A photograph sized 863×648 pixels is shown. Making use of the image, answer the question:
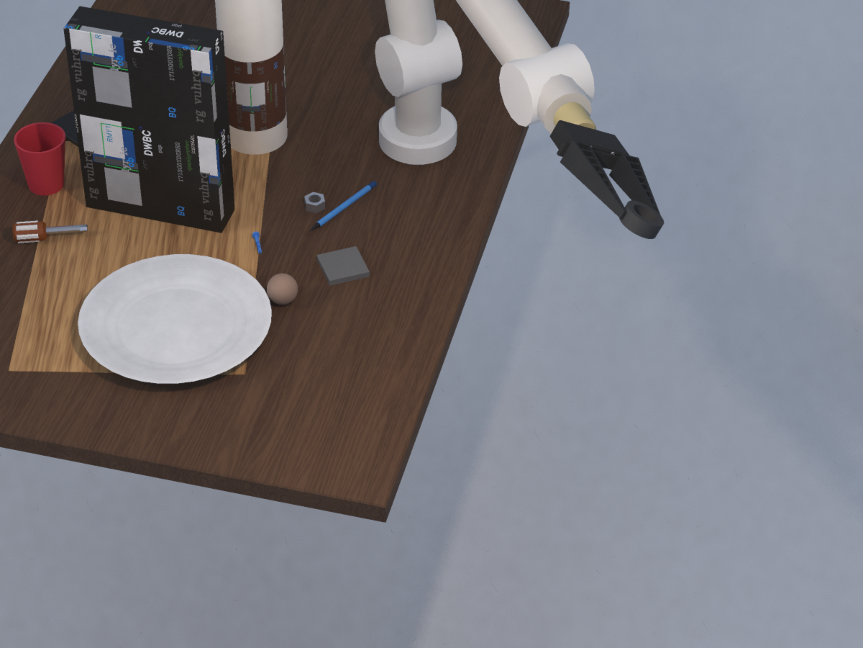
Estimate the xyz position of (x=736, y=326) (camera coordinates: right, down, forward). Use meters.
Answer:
(0.553, 0.005, 3.822)

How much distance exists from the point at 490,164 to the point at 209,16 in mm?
546

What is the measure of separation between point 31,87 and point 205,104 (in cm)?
177.5

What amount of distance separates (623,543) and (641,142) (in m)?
1.075

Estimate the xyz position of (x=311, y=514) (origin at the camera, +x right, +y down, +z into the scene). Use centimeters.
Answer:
(-19.7, 31.3, 347.1)

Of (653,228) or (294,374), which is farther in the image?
(294,374)

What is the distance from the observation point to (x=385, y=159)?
292.0 centimetres

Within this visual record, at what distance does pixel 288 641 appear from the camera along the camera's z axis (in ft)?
10.744

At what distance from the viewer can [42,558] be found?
339.4 cm

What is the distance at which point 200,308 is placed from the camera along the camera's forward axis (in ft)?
8.795

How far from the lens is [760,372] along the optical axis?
3.733m

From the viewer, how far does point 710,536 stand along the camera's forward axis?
3.445 meters

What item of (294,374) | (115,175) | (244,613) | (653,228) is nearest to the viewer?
(653,228)

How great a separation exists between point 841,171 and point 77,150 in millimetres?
1792

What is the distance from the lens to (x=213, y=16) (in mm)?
3173

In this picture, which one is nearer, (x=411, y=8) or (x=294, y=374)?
(x=294, y=374)

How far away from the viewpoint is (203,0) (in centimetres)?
320.4
